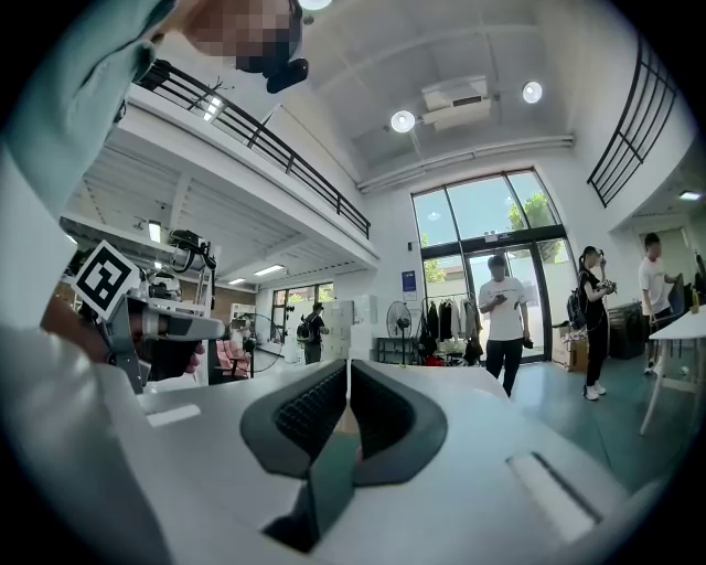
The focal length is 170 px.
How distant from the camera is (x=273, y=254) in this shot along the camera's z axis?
314.8 cm

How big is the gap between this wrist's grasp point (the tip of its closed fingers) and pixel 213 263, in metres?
1.594

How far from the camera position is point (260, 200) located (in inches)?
65.52

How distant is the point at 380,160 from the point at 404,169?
3.961 feet

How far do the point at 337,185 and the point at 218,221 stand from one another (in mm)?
2541

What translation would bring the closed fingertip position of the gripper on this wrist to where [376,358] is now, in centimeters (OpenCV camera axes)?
(48.9, 163.1, 319.0)

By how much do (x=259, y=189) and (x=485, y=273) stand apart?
4179 millimetres

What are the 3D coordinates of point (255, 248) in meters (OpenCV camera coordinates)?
(-2.205, -0.665, 3.373)

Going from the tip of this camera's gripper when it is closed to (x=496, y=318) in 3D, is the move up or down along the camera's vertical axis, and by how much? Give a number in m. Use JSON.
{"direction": "down", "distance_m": 0.376}

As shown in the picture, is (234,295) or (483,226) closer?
(483,226)

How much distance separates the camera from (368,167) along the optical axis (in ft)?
14.944

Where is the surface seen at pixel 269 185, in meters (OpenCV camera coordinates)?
(-1.008, -1.109, 1.715)

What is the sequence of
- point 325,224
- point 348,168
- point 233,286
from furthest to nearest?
1. point 233,286
2. point 348,168
3. point 325,224

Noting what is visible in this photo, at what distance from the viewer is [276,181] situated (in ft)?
5.641

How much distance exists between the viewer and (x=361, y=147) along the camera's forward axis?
12.761 ft

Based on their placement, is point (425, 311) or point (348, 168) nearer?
point (425, 311)

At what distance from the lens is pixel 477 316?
2.567 m

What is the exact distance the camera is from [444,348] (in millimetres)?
2925

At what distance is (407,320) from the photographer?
2.727 m

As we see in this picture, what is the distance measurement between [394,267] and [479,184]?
3083 mm

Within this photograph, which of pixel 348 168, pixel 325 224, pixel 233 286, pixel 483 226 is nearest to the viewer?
pixel 325 224

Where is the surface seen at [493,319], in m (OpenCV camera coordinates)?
(1.529, 0.449, 1.475)

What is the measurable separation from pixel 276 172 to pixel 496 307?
294.2 cm

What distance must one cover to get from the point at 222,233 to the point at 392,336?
390.9 cm

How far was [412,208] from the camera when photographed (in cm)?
382.4

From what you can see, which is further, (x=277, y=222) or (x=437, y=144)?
(x=437, y=144)

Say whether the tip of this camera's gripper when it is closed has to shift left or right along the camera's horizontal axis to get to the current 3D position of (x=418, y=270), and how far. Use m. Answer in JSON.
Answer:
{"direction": "right", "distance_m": 1.405}
